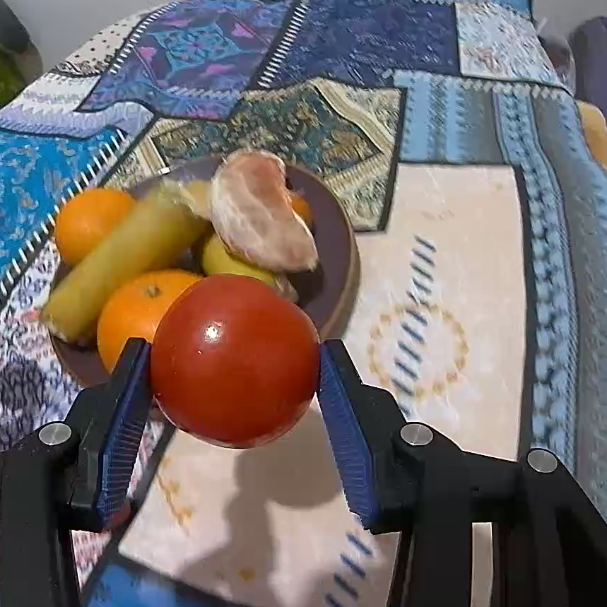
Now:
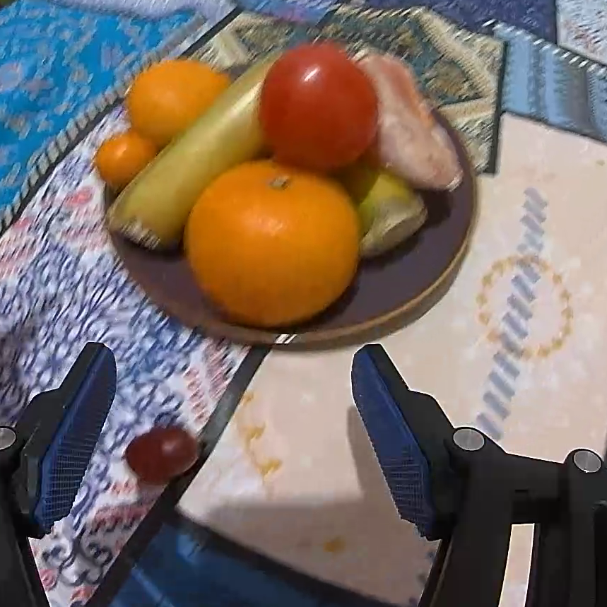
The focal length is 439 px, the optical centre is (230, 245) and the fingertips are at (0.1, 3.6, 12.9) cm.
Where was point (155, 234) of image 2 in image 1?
[80, 338]
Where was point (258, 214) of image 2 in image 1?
[142, 317]
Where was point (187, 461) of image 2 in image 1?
[123, 515]
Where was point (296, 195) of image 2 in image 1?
[166, 299]
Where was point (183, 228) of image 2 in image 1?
[95, 332]
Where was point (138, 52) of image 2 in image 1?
[73, 174]
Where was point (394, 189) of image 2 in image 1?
[260, 276]
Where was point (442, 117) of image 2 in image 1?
[327, 190]
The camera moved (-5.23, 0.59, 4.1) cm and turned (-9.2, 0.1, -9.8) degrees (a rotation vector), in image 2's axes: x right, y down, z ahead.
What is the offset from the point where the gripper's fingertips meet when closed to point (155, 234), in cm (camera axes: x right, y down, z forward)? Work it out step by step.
Same point in image 1: (80, 338)
Lens distortion: too large to triangulate
Estimated depth ≈ 18.9 cm
Right of the camera = (x - centre x) * depth / focal length = (155 - 230) * 18.9 / 439 = -3.2 cm
Down from the camera = (y - centre y) * depth / focal length = (234 - 245) * 18.9 / 439 = -0.5 cm
From the fingertips = (right, down, depth) - fingertips = (-3.2, -0.5, 18.9) - (0.1, 3.6, 12.9) = (-3.3, -4.1, 6.0) cm
Between the fingers? no
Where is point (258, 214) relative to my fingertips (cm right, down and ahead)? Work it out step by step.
Same point in image 1: (142, 317)
Lens distortion: small
With the camera's turn undone = (142, 317) rotated by (9.2, -0.1, 9.8) degrees = (137, 230)
Shift in x = 137 - 258 = -121 px
Pixels from centre = 137 - 230 = -93 px
Depth = (focal length * move right - pixels from centre * move ahead) / shift = (439 * (-5.23) - (-93) * 4.1) / (-121) = (-2295.97 - (-381.3)) / (-121) = -1914.67 / (-121) = 15.8 cm
Right of the camera = (x - centre x) * depth / focal length = (258 - 230) * 15.8 / 439 = 1.0 cm
Down from the camera = (y - centre y) * depth / focal length = (214 - 245) * 15.8 / 439 = -1.1 cm
From the fingertips = (right, down, depth) - fingertips = (1.0, -1.1, 15.8) - (0.1, 3.6, 12.9) = (0.9, -4.7, 2.9) cm
Between the fingers? no
